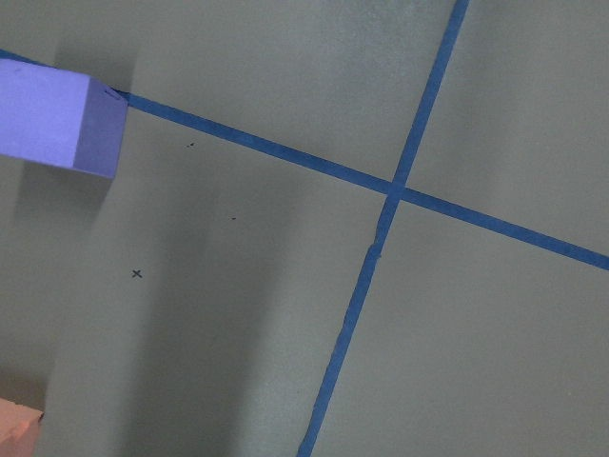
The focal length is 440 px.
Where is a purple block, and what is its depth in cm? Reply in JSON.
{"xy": [57, 120], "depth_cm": 27.3}
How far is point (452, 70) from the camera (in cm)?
33.2
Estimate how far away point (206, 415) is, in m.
0.33
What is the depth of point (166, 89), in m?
0.33
